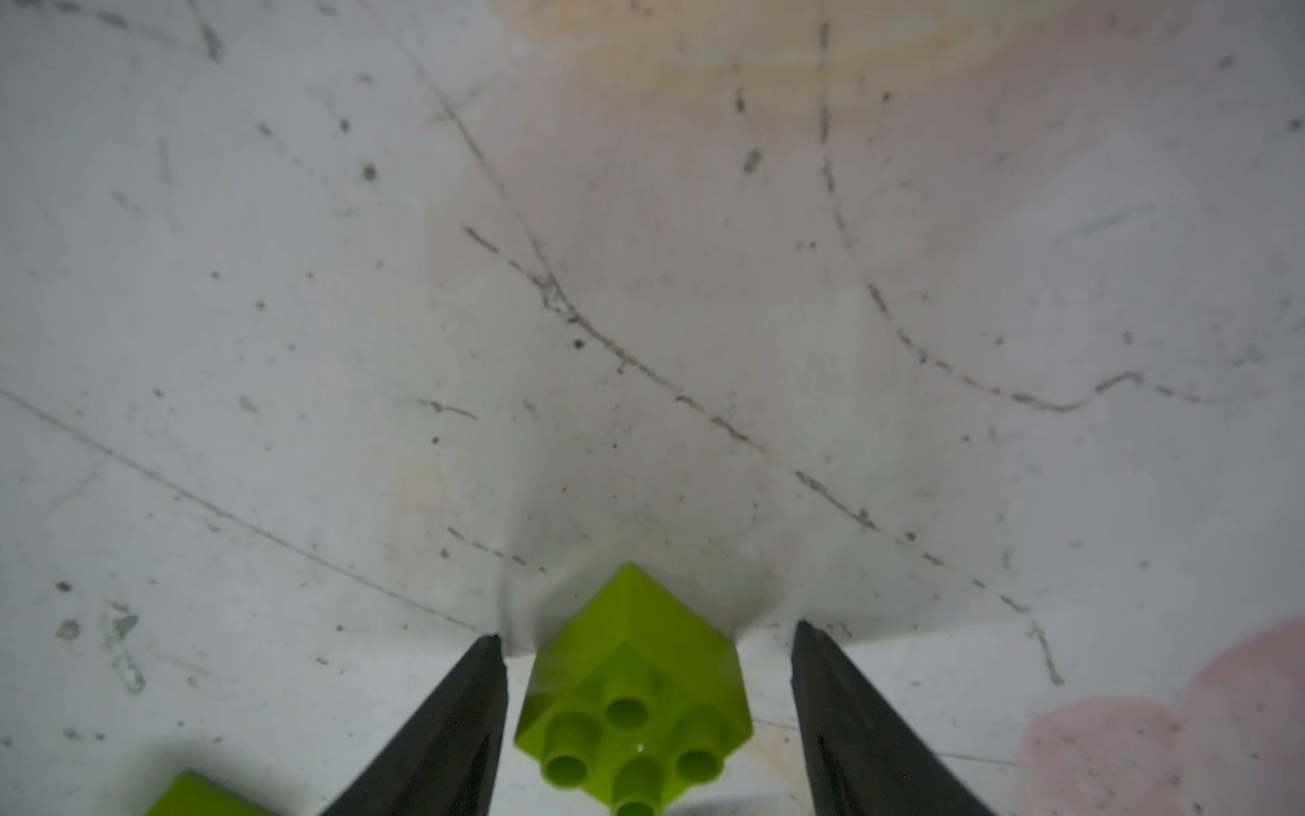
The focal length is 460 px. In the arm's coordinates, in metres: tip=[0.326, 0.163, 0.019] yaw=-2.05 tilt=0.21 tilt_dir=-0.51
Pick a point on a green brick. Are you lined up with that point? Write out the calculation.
Green brick: pixel (633, 678)
Going straight down, the gripper lands at: (649, 664)
Offset right in the image ≈ -0.003 m
Offset up in the image ≈ 0.012 m (measured in the arm's xy plane; from this camera angle, the point appears below the landing spot)
Image right, in the arm's axes = (cos(yaw), sin(yaw)) = (cos(-2.05), sin(-2.05)) = (-0.461, -0.887)
Image up, in the arm's axes = (-sin(yaw), cos(yaw)) = (0.887, -0.461)
Move = offset right · image right + offset up · image up = -0.003 · (-0.461, -0.887) + 0.012 · (0.887, -0.461) = (0.012, -0.003) m
Goal = tip + move = (0.326, 0.163) + (0.012, -0.003) = (0.338, 0.160) m
Length of the move = √(0.012² + (-0.003)²) = 0.012 m
Lined up (within 0.02 m)? 0.012 < 0.02, so yes
